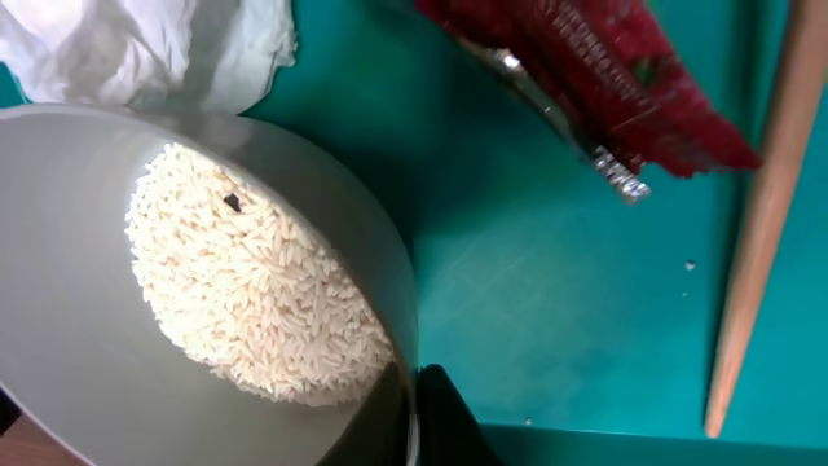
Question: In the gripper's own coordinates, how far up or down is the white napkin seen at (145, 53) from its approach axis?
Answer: Move 6.8 centimetres up.

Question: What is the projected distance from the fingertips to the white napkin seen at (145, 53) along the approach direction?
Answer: Estimated 2.5 centimetres.

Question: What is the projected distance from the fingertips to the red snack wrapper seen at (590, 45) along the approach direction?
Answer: Estimated 1.2 centimetres.

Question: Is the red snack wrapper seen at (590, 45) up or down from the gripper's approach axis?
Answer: Move up.

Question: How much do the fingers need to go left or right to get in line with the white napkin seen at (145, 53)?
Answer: About 5.6 centimetres to the left.

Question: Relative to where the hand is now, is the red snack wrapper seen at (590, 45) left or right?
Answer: Hmm, right.

